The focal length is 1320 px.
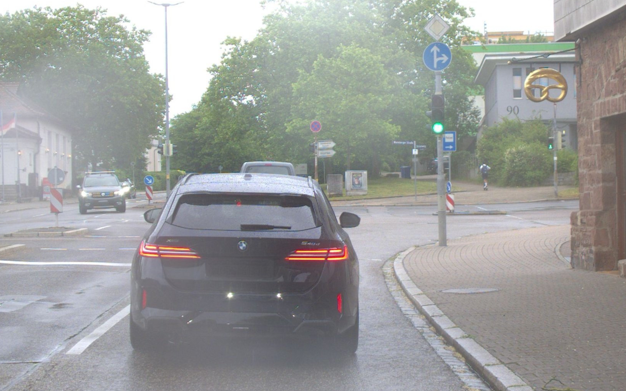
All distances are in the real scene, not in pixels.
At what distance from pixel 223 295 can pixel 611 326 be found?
161 inches

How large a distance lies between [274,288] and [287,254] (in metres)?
0.28

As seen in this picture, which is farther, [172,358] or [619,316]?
[619,316]

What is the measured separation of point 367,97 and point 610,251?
195 ft

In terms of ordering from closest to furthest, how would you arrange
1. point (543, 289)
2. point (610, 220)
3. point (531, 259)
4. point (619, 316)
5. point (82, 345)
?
1. point (82, 345)
2. point (619, 316)
3. point (543, 289)
4. point (610, 220)
5. point (531, 259)

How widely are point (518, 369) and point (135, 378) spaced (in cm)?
288

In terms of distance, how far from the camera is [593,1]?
57.0 ft

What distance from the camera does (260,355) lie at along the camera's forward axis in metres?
9.92

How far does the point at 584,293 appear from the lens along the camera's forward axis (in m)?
15.0

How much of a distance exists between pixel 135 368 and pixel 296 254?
149cm

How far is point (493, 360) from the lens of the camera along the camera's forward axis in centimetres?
1044

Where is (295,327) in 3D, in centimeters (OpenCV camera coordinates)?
(-13, 99, 990)

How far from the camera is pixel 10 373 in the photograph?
9813 mm

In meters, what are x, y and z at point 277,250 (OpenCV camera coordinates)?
(-0.27, 0.41, 9.91)

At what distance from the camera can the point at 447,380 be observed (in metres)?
9.91

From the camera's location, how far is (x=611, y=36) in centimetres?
1748

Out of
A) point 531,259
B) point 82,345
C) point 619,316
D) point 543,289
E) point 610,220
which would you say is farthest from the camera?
point 531,259

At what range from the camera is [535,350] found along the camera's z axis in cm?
1094

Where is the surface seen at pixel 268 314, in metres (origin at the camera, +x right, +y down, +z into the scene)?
(-0.33, 0.88, 9.86)

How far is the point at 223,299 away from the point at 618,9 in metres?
8.40

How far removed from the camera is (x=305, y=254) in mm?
9950

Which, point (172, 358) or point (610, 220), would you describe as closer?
point (172, 358)

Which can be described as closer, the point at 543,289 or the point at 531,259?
the point at 543,289
